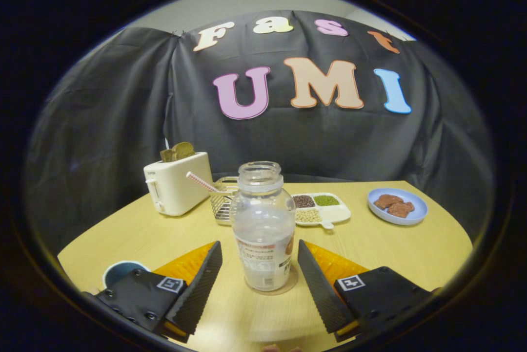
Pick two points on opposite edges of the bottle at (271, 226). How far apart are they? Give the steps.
Real size ≈ 5.4 cm
Opposite edges: (232, 226), (295, 226)
Apparent size = 295 - 232 = 63 px
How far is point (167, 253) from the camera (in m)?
0.248
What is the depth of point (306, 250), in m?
0.119
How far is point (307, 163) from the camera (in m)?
0.699
